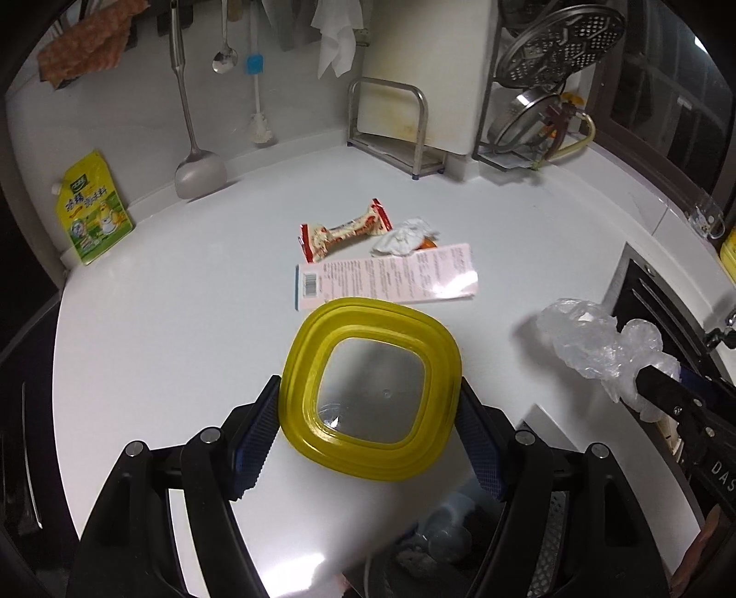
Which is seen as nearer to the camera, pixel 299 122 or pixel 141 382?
pixel 141 382

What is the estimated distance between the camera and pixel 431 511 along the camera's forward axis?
0.537 ft

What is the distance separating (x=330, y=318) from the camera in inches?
4.65

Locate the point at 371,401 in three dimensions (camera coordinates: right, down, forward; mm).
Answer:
(3, 75, 218)

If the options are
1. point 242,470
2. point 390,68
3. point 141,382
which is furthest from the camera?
point 390,68

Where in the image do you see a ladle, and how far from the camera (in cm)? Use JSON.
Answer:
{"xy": [198, 169], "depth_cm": 35.0}

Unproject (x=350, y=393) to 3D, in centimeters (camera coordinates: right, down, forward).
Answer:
(-1.4, 6.9, 22.2)

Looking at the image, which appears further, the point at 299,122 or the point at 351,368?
the point at 299,122

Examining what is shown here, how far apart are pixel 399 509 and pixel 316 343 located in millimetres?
147

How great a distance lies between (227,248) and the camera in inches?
12.87

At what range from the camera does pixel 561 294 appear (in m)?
0.30

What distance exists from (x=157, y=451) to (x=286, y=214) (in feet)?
1.18

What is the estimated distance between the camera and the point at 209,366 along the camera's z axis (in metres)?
0.23

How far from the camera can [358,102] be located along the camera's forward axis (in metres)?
0.47

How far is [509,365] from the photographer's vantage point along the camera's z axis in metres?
0.24

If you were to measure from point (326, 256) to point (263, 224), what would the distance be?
0.387ft

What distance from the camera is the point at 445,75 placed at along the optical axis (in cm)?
30.6

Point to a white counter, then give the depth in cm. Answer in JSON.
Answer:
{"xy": [183, 322], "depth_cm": 25.4}

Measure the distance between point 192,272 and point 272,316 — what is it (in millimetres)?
140
